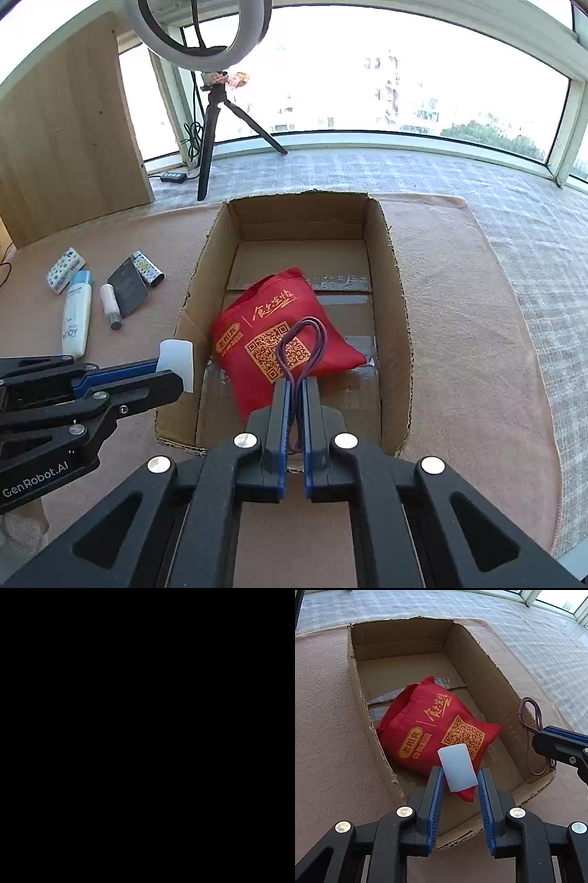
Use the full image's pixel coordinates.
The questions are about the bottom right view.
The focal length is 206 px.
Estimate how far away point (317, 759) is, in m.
0.17
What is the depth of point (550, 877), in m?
0.04
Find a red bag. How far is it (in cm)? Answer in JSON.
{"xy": [426, 734], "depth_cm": 18.8}
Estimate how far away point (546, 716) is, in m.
0.36
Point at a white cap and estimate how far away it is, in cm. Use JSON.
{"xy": [457, 768], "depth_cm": 11.8}
